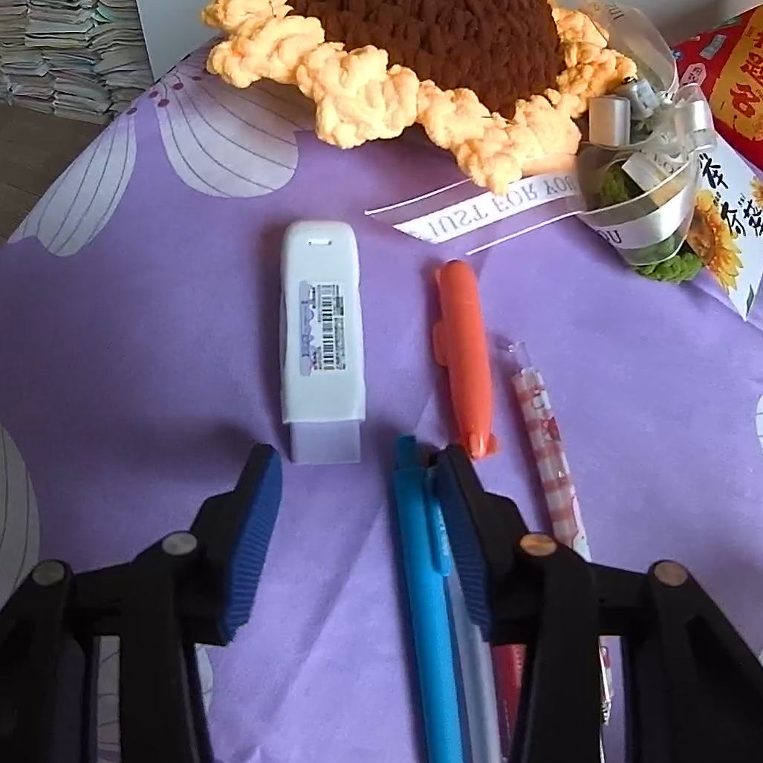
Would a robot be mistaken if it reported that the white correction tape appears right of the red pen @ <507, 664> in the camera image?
yes
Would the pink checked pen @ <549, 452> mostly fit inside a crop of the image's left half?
no
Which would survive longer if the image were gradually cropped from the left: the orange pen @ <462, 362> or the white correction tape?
the orange pen
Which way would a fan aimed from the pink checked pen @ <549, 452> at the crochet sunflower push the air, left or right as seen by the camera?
left
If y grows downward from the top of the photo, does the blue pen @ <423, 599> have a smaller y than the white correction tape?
no
